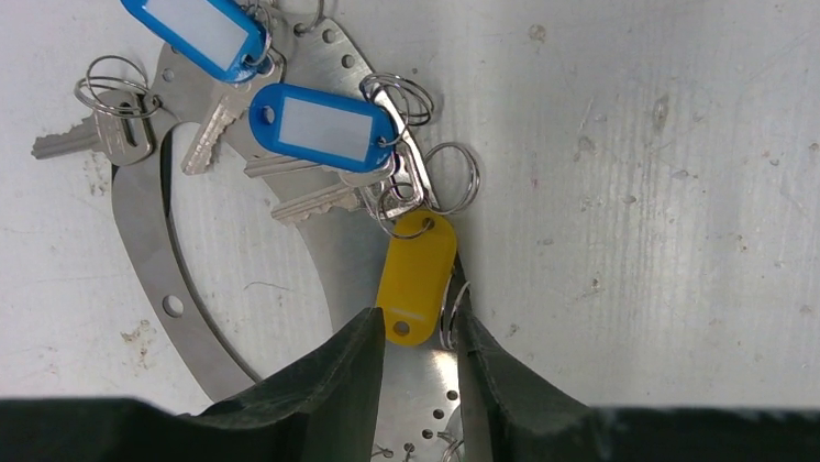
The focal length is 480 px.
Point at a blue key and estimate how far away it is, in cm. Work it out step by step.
Pixel: (317, 127)
Opposite edges: (249, 109), (390, 144)
Size in the image = √((390 − 249)² + (144 − 109)²) = 145 px
True size ≈ 4.9 cm
Distance = focal length × true size / size in the image = 480 × 4.9 / 145 = 16.2 cm
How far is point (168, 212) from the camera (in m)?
0.175
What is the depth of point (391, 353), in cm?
17.6
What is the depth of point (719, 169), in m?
0.146
